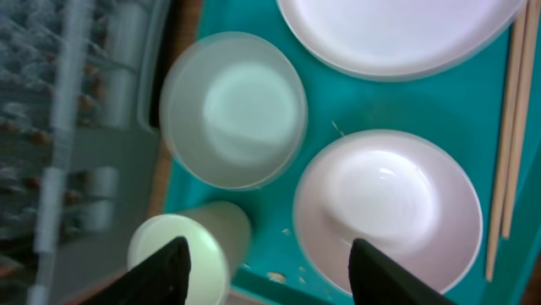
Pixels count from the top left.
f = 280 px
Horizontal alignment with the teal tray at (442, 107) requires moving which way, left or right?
right

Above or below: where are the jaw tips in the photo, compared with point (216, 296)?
above

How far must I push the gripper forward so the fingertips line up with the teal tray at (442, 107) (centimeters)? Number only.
13.7

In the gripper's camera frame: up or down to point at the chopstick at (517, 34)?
up

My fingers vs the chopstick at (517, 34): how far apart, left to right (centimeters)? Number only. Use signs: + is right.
17.7

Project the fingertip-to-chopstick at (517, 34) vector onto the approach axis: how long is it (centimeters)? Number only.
14.1

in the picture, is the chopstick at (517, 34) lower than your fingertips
no

